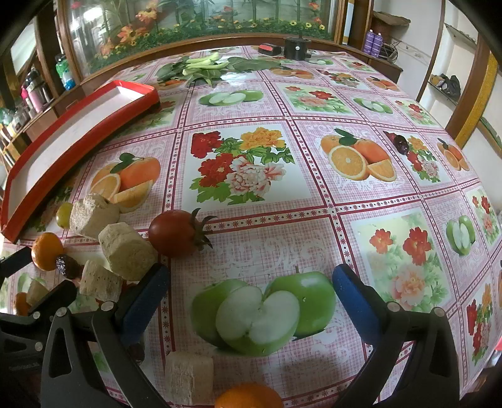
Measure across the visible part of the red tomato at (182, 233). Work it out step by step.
Real size: about 2.7 cm
Opposite edges: (180, 209), (184, 256)
Size in the image = sqrt((184 - 180)^2 + (256 - 209)^2) = 47 px
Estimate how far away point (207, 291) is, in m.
0.105
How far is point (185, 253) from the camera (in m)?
0.104
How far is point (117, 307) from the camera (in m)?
0.060
